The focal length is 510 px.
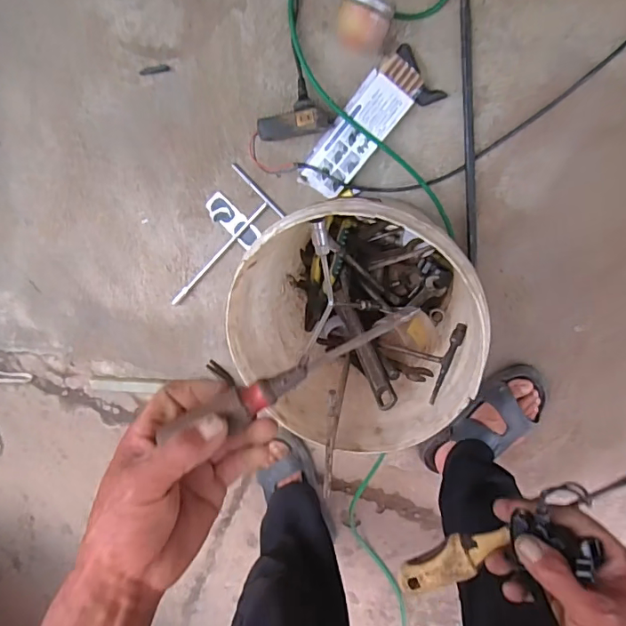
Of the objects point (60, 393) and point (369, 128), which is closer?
point (369, 128)

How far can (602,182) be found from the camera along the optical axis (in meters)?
0.84

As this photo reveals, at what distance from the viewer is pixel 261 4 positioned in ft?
2.83

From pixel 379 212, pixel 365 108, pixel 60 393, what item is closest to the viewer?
pixel 379 212

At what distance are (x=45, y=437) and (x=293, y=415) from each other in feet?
2.70

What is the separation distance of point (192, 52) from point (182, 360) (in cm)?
59.6

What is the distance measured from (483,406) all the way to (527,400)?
7.9 cm

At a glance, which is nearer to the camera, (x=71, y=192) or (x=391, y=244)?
(x=391, y=244)

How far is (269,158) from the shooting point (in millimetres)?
924

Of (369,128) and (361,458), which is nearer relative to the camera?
(369,128)

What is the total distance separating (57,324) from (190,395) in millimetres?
879

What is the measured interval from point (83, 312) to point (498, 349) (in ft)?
2.76

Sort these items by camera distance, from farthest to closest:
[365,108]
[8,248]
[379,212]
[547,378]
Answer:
1. [8,248]
2. [547,378]
3. [365,108]
4. [379,212]

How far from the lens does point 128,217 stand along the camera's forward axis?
39.67 inches

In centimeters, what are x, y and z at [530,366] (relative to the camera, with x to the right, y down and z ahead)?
(40.2, 9.9, 93.4)

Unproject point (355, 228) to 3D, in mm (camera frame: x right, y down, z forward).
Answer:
(73, -147, 878)

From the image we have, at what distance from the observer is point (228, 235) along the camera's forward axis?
38.59 inches

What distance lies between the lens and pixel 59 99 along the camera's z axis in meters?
0.96

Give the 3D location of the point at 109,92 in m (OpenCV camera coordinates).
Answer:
(-0.372, -0.405, 0.948)

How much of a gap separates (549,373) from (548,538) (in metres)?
0.63

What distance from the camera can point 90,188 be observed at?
100.6cm

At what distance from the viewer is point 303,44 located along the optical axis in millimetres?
871

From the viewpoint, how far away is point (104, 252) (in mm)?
1038
